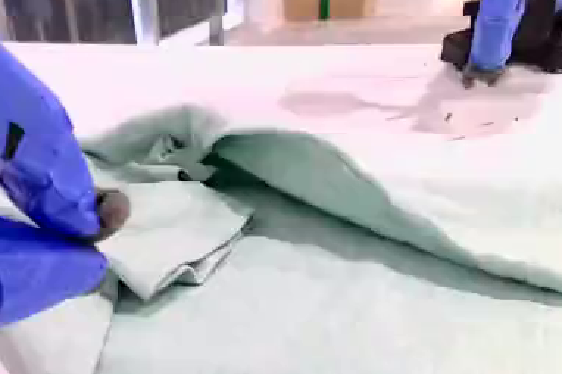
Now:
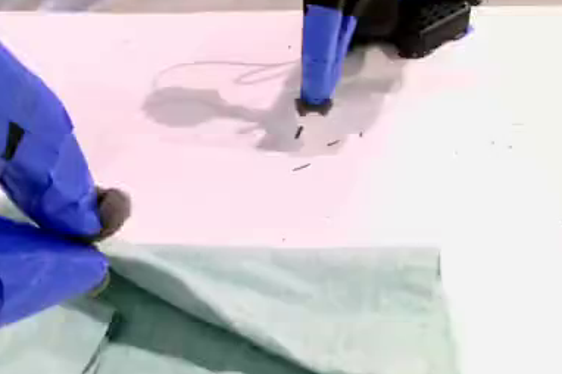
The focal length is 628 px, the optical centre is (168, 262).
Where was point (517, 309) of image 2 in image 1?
out of view
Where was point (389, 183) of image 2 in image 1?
[559, 152]
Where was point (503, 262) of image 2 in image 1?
out of view
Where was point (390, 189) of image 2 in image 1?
out of view
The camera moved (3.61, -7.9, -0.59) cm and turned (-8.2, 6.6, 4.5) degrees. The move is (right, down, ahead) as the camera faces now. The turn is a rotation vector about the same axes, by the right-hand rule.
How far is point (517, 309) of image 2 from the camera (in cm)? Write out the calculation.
Match in image 1: out of view, so can't triangulate
Depth by eye ~ 26.0 cm
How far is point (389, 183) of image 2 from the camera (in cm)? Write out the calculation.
Match in image 1: (559, 152)
Lens distortion: too large to triangulate
Depth by eye ~ 35.6 cm
